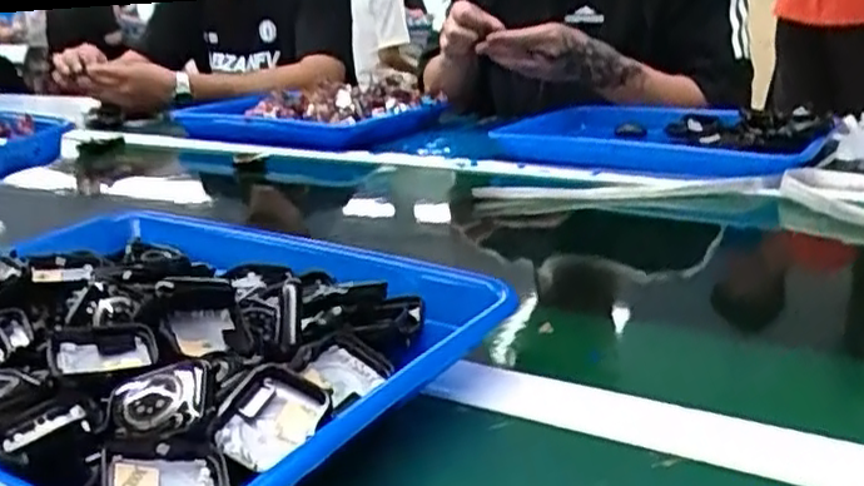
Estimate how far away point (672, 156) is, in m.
0.890
